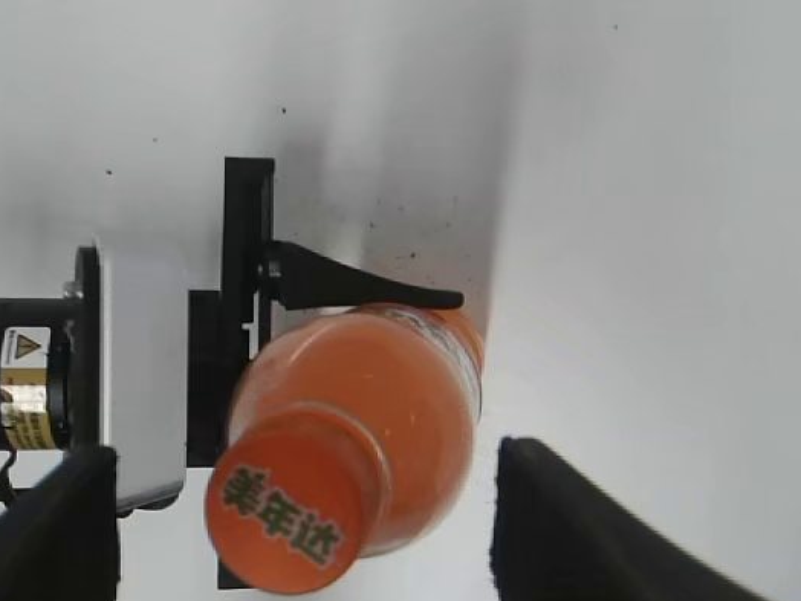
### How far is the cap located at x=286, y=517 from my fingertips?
0.7 centimetres.

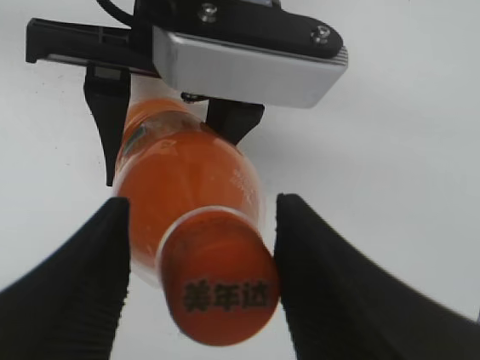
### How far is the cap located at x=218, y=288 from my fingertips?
2.1 centimetres.

